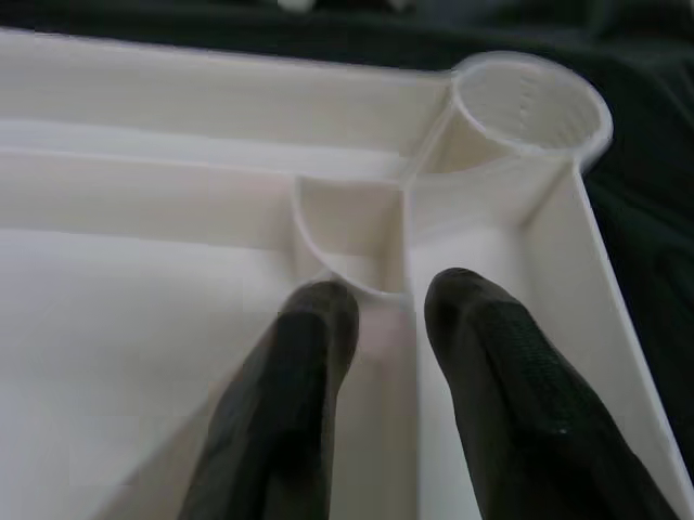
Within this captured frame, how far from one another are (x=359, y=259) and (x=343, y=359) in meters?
0.074

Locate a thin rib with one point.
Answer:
(411, 244)

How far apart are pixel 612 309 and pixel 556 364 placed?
0.078 metres

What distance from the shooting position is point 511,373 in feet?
0.203

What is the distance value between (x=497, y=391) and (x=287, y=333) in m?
0.032

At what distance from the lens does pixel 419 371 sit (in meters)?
0.098

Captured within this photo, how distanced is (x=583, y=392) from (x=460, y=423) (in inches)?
0.88

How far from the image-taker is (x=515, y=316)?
7.4 centimetres

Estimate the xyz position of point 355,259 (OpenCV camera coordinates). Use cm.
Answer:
(0.1, 0.0, 15.2)

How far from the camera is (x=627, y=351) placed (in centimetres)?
11.7

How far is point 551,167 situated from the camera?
16.0cm

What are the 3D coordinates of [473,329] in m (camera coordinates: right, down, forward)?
(0.020, 0.012, 0.075)

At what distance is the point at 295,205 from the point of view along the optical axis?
0.443ft

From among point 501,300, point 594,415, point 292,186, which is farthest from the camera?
point 292,186

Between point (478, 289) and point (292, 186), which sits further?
point (292, 186)

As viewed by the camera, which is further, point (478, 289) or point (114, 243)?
point (114, 243)

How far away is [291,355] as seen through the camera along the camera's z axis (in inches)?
2.55

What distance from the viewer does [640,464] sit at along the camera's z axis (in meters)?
0.059
